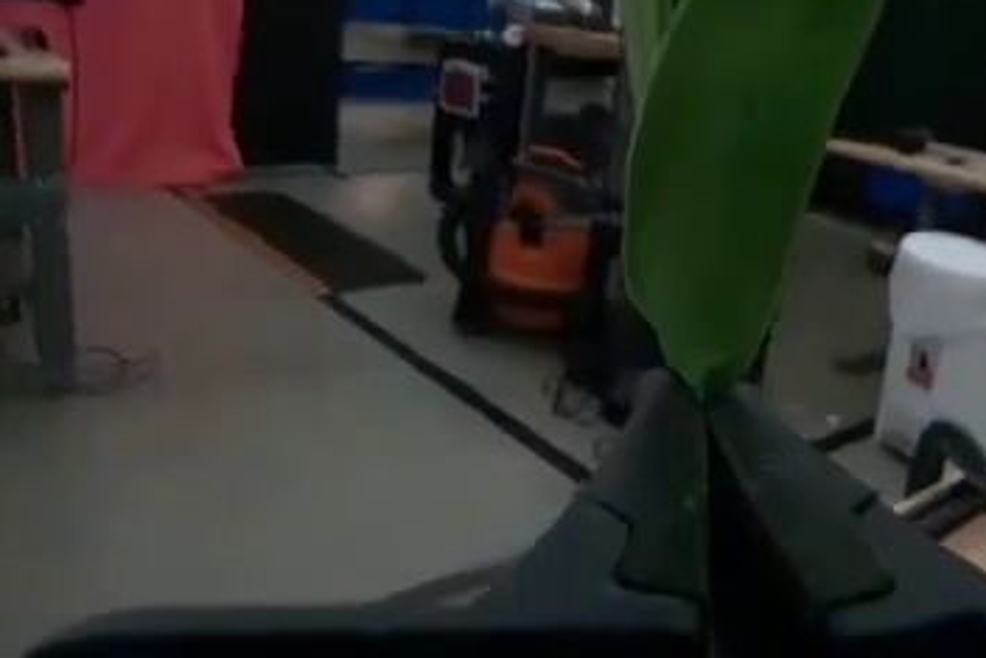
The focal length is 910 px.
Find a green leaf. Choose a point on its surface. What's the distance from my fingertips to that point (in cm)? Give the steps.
Where the fingertips would meet: at (714, 432), depth: about 11.0 cm
Green leaf: at (777, 12), depth: about 9.6 cm
Forward = object depth - fingertip depth = 9.6 - 11.0 = -1.4 cm
Right of the fingertips: about 0.5 cm
Down from the fingertips: about -4.7 cm
Total distance = sqrt(forward^2 + right^2 + down^2) = sqrt((-1.4)^2 + 0.5^2 + (-4.7)^2) = 4.9 cm
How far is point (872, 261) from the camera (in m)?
4.480
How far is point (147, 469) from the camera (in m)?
2.026
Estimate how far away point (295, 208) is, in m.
4.190
